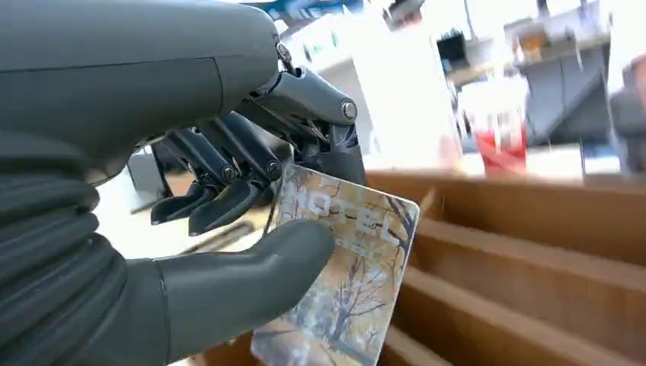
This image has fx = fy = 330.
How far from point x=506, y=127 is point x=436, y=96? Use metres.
0.133 metres

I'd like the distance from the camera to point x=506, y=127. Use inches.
18.0 inches

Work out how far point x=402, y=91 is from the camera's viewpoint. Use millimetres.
506 millimetres

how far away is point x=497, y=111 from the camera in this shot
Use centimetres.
45.0 centimetres

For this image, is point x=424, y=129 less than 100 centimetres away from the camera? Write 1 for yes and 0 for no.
1

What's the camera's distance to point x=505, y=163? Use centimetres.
47.4 centimetres

